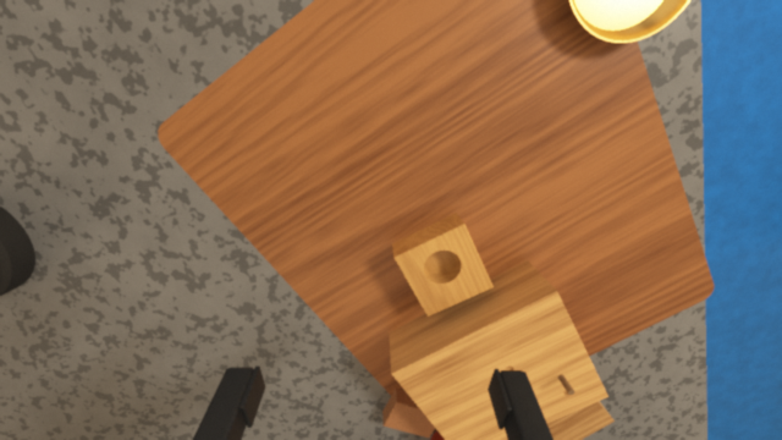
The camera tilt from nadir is 20°.
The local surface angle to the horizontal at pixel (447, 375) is 0°.
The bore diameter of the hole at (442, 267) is 3 centimetres.
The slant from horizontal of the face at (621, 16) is 0°.
